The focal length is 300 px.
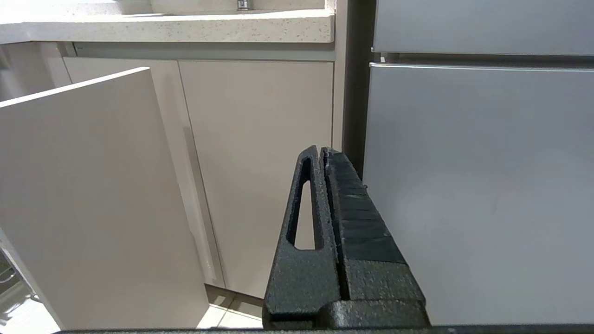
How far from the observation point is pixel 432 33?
37.7 cm

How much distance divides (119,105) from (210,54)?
0.185 m

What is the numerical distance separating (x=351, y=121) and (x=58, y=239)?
1.673 feet

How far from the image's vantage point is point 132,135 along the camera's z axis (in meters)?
0.536

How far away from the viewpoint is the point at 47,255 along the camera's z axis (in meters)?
0.424

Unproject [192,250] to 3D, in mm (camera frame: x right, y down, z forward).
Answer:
(-265, 212, 766)

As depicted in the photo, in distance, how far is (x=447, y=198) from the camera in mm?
468

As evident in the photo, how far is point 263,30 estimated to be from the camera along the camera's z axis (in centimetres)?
49.4

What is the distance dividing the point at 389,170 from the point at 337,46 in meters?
0.220

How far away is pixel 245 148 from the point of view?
2.115 feet

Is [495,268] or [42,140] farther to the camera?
[495,268]

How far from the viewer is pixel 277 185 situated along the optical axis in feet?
2.174

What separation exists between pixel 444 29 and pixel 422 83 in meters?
0.069

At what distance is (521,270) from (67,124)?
0.735m

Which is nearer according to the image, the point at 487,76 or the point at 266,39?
the point at 487,76

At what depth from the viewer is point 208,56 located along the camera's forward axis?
56.8 centimetres

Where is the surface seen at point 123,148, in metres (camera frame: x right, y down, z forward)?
(-0.303, -0.034, 0.523)

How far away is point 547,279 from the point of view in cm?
47.3

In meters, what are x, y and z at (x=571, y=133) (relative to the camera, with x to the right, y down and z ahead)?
(0.350, -0.043, 0.374)

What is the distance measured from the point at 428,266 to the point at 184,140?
22.48 inches

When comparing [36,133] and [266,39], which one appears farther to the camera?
[266,39]
